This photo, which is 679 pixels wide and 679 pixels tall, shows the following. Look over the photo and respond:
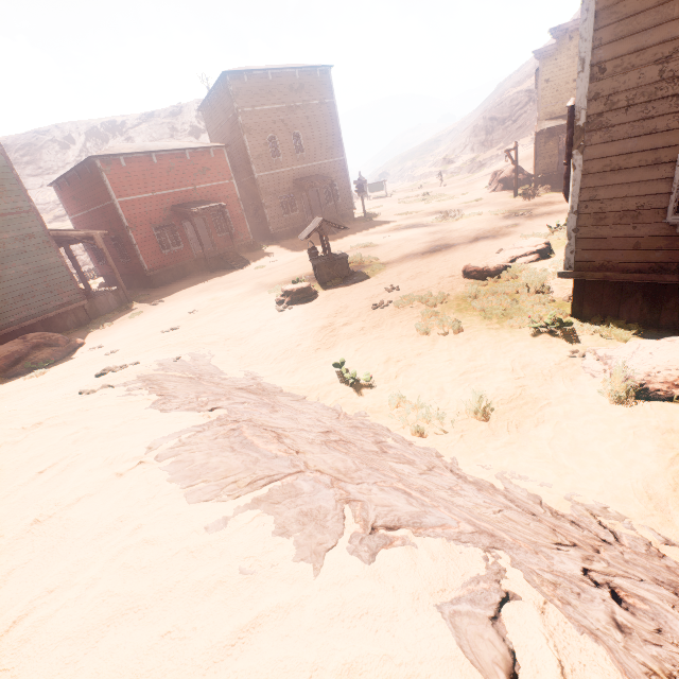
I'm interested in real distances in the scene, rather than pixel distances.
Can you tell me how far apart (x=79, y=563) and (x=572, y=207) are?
7.68 m

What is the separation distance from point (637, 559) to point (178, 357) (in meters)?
7.73

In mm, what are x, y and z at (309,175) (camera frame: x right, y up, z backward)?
(-2369, 12840, -26594)

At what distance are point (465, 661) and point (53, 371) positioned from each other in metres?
12.3

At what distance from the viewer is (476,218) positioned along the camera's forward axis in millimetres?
19172

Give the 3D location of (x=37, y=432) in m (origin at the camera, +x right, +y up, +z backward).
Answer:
(-2.02, -0.62, -2.28)

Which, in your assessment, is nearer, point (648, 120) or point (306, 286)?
point (648, 120)

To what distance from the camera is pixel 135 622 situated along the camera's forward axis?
104cm

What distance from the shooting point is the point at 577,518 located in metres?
3.10

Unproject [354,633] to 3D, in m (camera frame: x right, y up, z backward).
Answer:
(0.04, -0.82, -0.94)

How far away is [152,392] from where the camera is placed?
336cm

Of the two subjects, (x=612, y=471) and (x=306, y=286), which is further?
(x=306, y=286)

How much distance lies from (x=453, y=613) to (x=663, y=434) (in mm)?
4666

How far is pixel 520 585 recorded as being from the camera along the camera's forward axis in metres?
1.21

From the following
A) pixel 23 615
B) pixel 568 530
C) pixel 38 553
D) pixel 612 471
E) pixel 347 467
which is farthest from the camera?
pixel 612 471

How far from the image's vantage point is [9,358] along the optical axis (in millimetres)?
10664

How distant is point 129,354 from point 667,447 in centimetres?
1098

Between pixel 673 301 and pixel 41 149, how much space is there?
7832 cm

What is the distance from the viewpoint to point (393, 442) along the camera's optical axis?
411 cm

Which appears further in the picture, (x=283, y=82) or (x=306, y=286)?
(x=283, y=82)

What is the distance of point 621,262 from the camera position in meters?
5.90

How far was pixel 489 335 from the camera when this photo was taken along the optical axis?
6.95m

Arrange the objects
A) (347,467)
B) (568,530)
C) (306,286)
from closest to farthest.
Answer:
1. (347,467)
2. (568,530)
3. (306,286)
